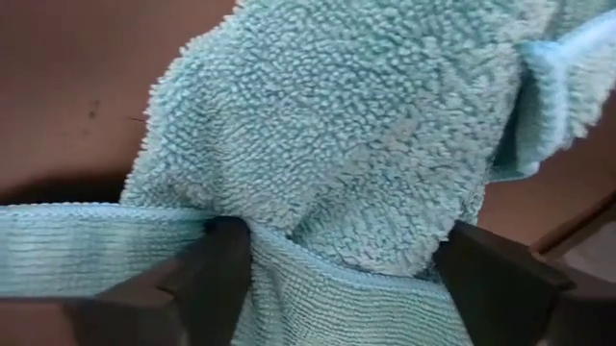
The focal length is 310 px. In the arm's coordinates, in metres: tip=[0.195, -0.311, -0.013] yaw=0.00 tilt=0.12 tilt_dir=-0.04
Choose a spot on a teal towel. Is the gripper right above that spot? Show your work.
Teal towel: pixel (346, 135)
Spot straight below the gripper: (339, 230)
Error right in the image: about -0.003 m
Error up in the image: about 0.038 m
Image right, in the arm's axes = (cos(yaw), sin(yaw)) = (cos(0.00), sin(0.00)) = (1.000, 0.000)
Image up, in the arm's axes = (-sin(yaw), cos(yaw)) = (0.000, 1.000)
Move = error right * image right + error up * image up = -0.003 * (1.000, 0.000) + 0.038 * (0.000, 1.000) = (-0.003, 0.038) m
New position = tip + move = (0.195, -0.311) + (-0.003, 0.038) = (0.192, -0.273) m
Length of the move = sqrt((-0.003)^2 + 0.038^2) = 0.038 m
Lined up (within 0.02 m)? 0.038 >= 0.02, so no
